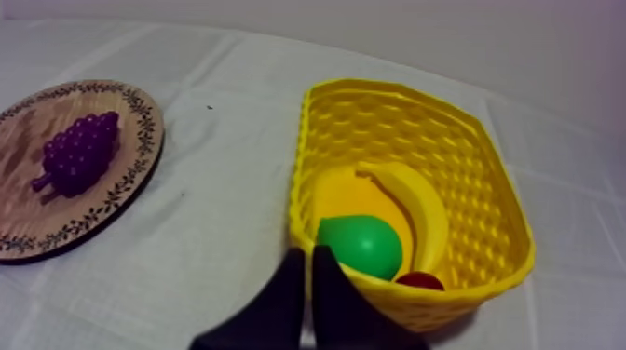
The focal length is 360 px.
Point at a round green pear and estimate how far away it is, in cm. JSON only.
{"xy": [361, 244], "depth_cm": 26.8}
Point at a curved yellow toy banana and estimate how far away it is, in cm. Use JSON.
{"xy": [415, 200], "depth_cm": 35.5}
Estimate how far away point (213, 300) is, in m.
0.270
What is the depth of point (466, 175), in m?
0.339
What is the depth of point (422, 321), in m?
0.213
